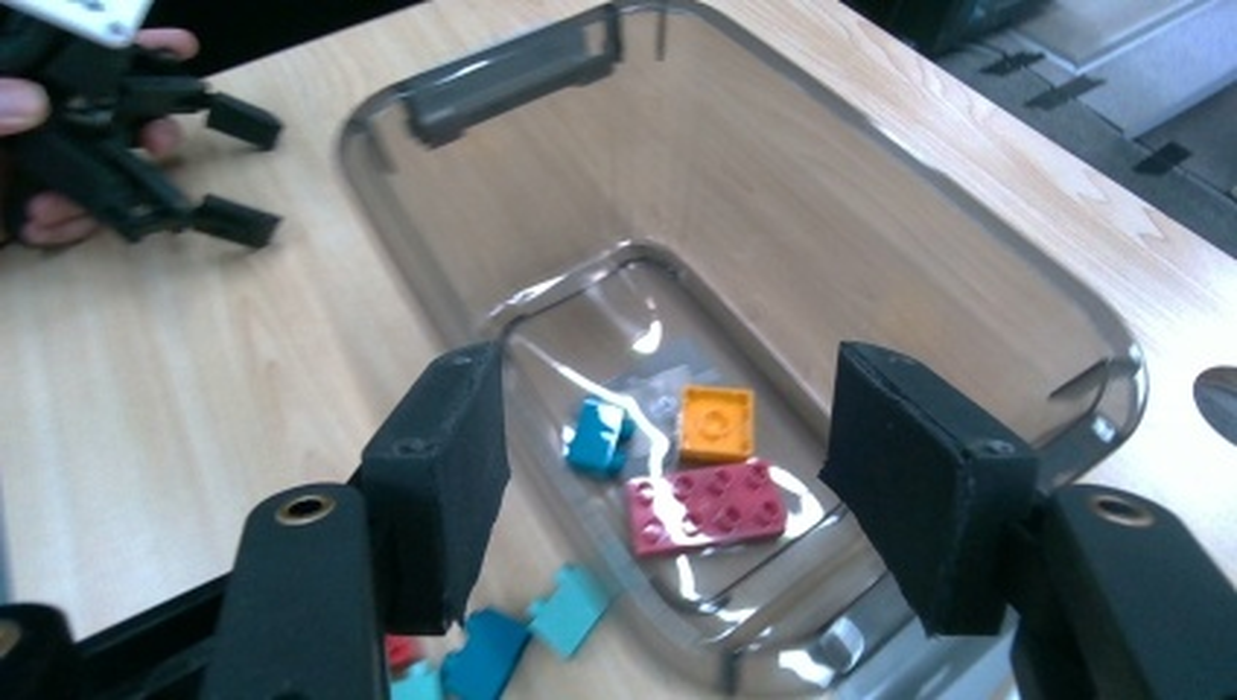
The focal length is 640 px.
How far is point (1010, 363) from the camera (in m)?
0.207
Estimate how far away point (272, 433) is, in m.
0.302
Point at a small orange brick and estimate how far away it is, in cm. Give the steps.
Location: (719, 409)
Opposite edges: (681, 424), (754, 424)
Size in pixels = 754 - 681 = 73 px
Actual size ≈ 3.2 cm
Depth = focal length * actual size / size in pixels = 640 * 3.2 / 73 = 28.1 cm
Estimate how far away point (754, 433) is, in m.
0.298
